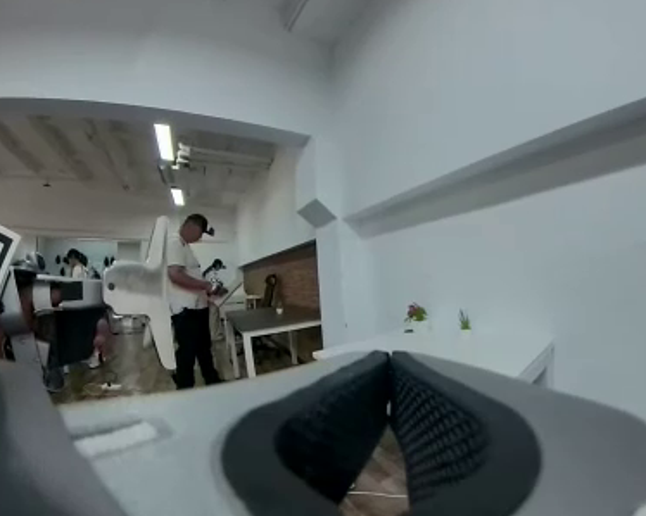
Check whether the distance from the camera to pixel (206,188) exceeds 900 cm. Nope
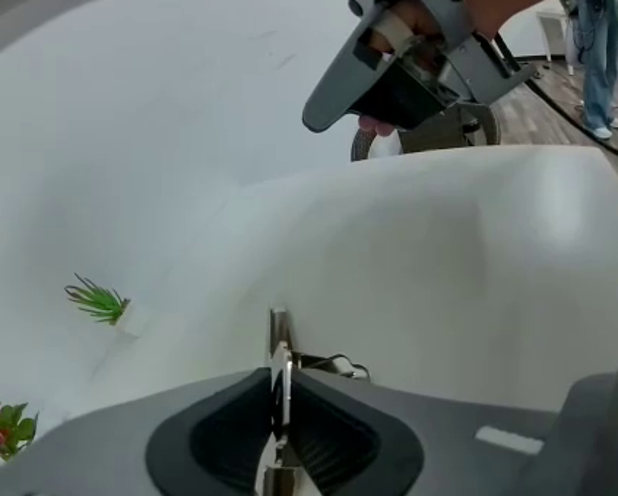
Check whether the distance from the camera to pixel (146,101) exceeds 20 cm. Yep
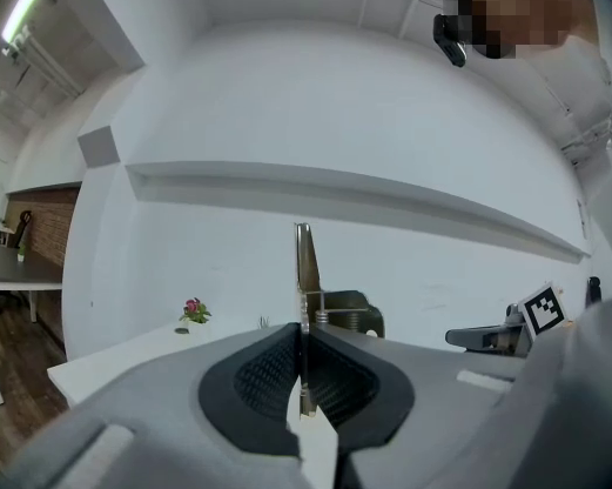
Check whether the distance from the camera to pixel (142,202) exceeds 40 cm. Yep
